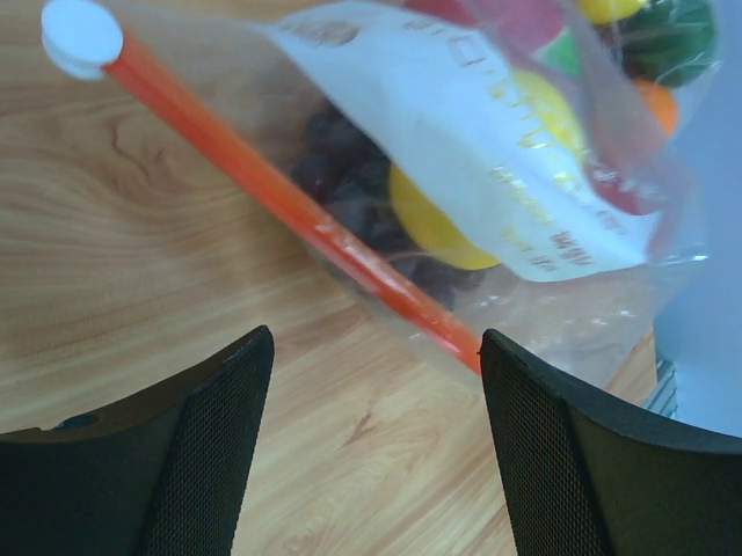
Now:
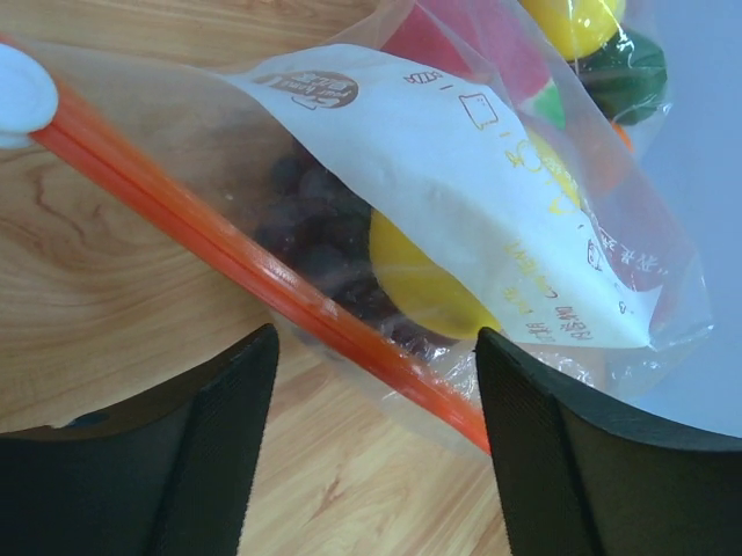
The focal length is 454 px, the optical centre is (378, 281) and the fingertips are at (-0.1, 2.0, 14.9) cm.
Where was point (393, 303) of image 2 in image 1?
[408, 240]
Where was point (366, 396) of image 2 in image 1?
[398, 339]
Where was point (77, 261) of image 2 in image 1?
[143, 197]
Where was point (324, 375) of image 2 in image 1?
[356, 317]
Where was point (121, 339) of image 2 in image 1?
[179, 265]
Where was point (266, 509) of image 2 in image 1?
[302, 429]
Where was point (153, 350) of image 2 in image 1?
[205, 277]
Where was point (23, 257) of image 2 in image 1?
[102, 190]
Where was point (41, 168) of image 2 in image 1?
[116, 118]
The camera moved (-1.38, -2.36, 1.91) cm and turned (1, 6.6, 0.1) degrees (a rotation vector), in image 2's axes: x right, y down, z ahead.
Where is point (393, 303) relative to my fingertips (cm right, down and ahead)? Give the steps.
Match in image 1: (408, 240)
Lens distortion: small
Without the rotation = (408, 240) rotated by (-1, -6.6, -0.1) degrees = (356, 248)
Parallax in y = 248 − 303 = -55 px
Pixels from centre = 248 − 281 = -33 px
Depth = (focal length × move down − pixels from centre × move ahead) ÷ parallax = (454 × (-2.36) − (-33) × 1.91) ÷ (-55) = (-1071.44 − (-63.03)) ÷ (-55) = -1008.41 ÷ (-55) = 18.3 cm
Right of the camera = (x − centre x) × depth ÷ focal length = (393 − 378) × 18.3 ÷ 454 = 0.6 cm
Down from the camera = (y − centre y) × depth ÷ focal length = (303 − 281) × 18.3 ÷ 454 = 0.9 cm
From the fingertips = (right, down, depth) − fingertips = (0.6, 0.9, 18.3) − (-0.1, 2.0, 14.9) = (0.7, -1.1, 3.4) cm
Between the fingers? no
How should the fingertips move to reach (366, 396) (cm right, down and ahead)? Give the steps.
Match in image 1: (398, 339)
Lens distortion: small
Without the rotation = (398, 339) rotated by (-1, -6.6, -0.1) degrees = (346, 347)
Parallax in y = 347 − 396 = -49 px
Pixels from centre = 347 − 281 = 66 px
Depth = (focal length × move down − pixels from centre × move ahead) ÷ parallax = (454 × (-2.36) − 66 × 1.91) ÷ (-49) = (-1071.44 − 126.06) ÷ (-49) = -1197.5 ÷ (-49) = 24.4 cm
Right of the camera = (x − centre x) × depth ÷ focal length = (366 − 378) × 24.4 ÷ 454 = -0.6 cm
Down from the camera = (y − centre y) × depth ÷ focal length = (396 − 281) × 24.4 ÷ 454 = 6.2 cm
From the fingertips = (right, down, depth) − fingertips = (-0.6, 6.2, 24.4) − (-0.1, 2.0, 14.9) = (-0.5, 4.2, 9.5) cm
Between the fingers? no
